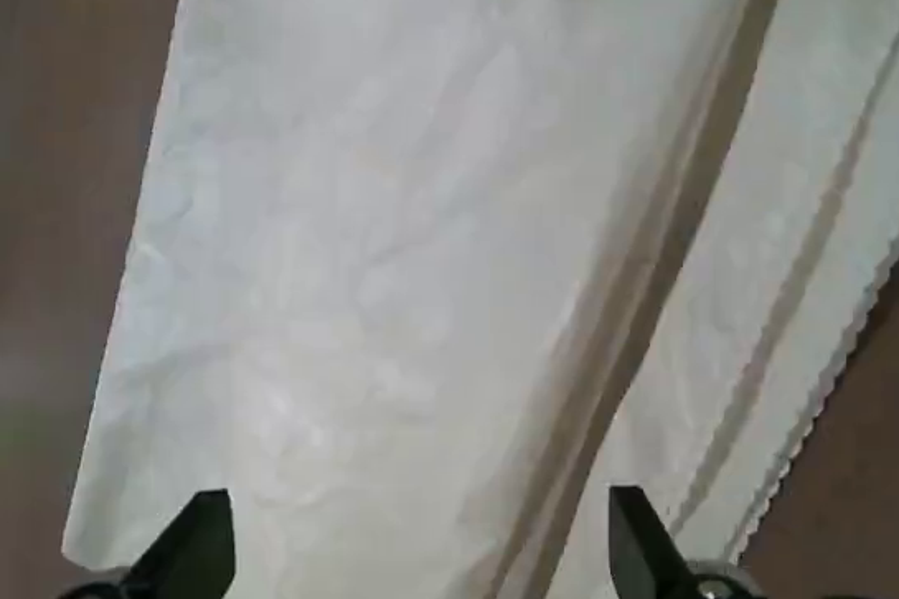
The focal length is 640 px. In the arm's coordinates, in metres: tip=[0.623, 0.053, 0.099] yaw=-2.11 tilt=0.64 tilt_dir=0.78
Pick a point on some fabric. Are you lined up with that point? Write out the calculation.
Fabric: at (442, 81)
Going straight down, the gripper lands at: (586, 424)
Error right in the picture ≈ -0.063 m
Error up in the picture ≈ 0.136 m
Picture right, in the arm's axes = (cos(yaw), sin(yaw)) = (cos(-2.11), sin(-2.11)) = (-0.513, -0.858)
Picture up, in the arm's axes = (-sin(yaw), cos(yaw)) = (0.858, -0.513)
Move = error right × picture right + error up × picture up = -0.063 × (-0.513, -0.858) + 0.136 × (0.858, -0.513) = (0.149, -0.016) m
Target = tip + move = (0.623, 0.053) + (0.149, -0.016) = (0.772, 0.037) m
Distance to move = √(0.149² + (-0.016)²) = 0.150 m
Lined up (within 0.02 m)? 0.150 ≥ 0.02, so no
